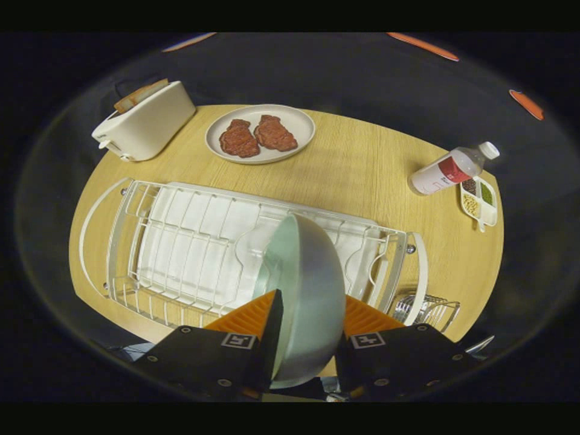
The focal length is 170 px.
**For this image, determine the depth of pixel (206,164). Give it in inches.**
Pixel (206,164) sits about 10.8 in away.

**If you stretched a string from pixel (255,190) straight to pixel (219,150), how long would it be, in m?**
Around 0.104 m, point to point.

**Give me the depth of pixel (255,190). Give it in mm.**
Depth: 265 mm.

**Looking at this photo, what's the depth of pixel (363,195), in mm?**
Around 276 mm.

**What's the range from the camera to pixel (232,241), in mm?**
246 mm.

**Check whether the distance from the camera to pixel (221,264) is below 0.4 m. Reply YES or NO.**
YES

